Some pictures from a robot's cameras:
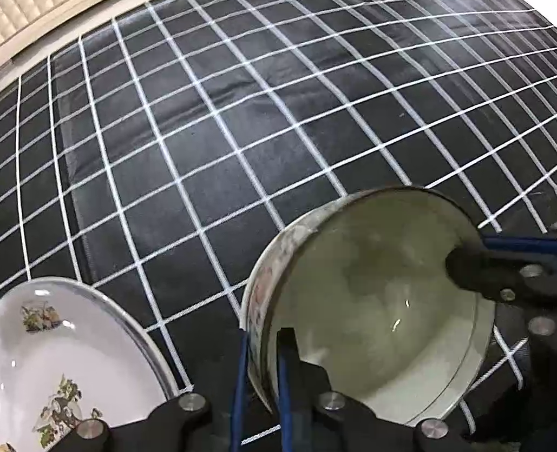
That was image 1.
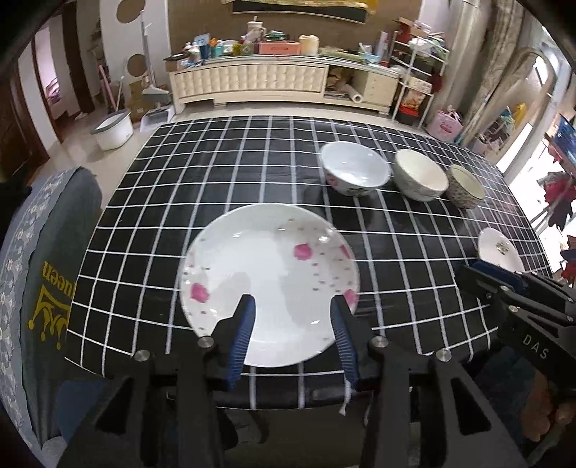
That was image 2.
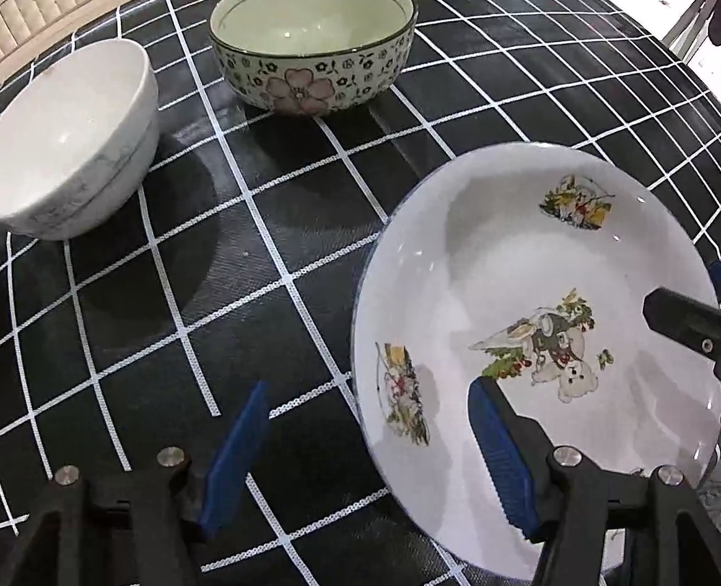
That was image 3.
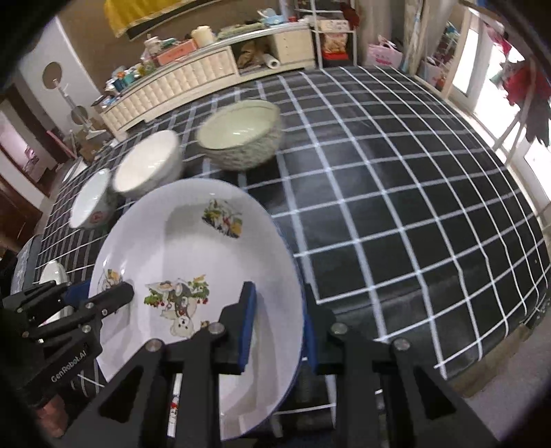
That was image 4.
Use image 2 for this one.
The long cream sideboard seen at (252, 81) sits 48.3 in from the camera.
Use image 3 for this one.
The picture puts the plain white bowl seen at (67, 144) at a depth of 6.0 in.
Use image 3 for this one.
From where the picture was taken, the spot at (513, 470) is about 2.9 in away.
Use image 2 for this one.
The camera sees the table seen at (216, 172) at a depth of 13.9 in.
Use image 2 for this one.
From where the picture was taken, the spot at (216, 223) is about 9.5 in away.
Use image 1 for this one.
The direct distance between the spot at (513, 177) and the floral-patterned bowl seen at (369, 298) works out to 8.1 in.
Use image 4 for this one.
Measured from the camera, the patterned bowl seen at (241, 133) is 10.3 in away.
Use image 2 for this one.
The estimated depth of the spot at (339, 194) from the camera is 13.6 in.
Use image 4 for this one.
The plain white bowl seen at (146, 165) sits 10.4 in from the camera.
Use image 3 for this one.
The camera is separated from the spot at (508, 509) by 2.9 in.
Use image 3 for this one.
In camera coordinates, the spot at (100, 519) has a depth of 2.3 in.
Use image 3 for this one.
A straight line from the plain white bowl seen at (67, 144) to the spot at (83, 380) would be 5.1 in long.
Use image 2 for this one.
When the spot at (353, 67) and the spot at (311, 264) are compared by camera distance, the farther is the spot at (353, 67).
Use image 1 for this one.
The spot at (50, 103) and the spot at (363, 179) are 13.0 in apart.
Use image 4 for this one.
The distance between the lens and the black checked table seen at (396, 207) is 7.6 in.
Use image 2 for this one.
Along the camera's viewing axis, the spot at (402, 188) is 13.3 in out.
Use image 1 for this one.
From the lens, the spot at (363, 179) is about 9.2 in away.
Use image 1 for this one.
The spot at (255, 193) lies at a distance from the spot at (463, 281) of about 6.0 in.
